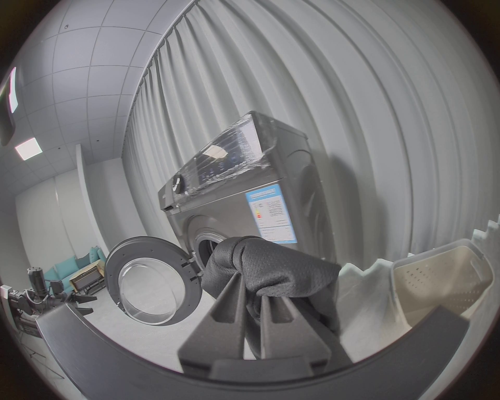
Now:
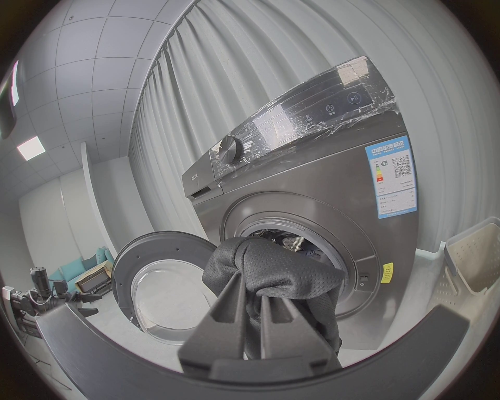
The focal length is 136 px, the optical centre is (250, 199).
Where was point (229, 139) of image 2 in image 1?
[177, 177]
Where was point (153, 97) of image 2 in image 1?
[144, 105]
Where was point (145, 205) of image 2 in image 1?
[136, 206]
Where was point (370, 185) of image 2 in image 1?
[252, 220]
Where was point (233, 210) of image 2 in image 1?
[189, 224]
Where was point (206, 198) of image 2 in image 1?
[171, 213]
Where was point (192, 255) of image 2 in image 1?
[163, 255]
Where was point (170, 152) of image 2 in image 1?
[158, 159]
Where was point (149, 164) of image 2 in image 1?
[140, 168]
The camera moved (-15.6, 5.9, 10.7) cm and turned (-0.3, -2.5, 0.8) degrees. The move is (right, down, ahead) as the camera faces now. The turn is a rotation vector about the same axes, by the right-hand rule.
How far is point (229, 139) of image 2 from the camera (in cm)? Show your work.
Match in image 1: (177, 177)
Lens distortion: too large to triangulate
Depth ≈ 26.5 cm
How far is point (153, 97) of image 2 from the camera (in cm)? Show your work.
Match in image 1: (144, 105)
Lens distortion: too large to triangulate
Depth ≈ 141.0 cm
